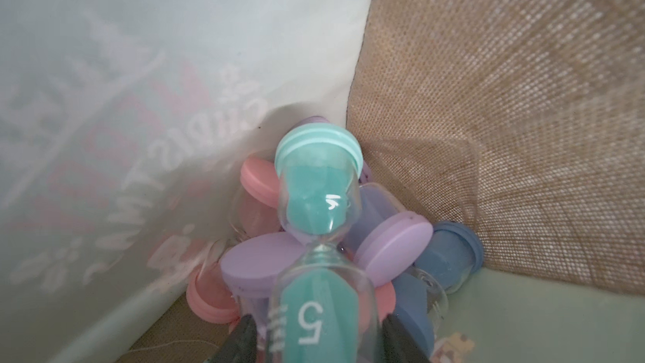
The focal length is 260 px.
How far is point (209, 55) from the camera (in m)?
0.085
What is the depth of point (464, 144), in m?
0.137
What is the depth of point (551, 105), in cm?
9.5
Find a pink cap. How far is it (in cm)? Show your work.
Position in the image: (259, 180)
Opposite edges: (258, 200), (261, 159)
Size in the image = √((261 − 258)² + (200 − 159)²) = 41 px
Physical size ≈ 2.1 cm
Depth = focal length × physical size / size in the image = 260 × 2.1 / 41 = 13.3 cm
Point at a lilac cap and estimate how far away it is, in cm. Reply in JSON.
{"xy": [394, 243], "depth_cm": 12.1}
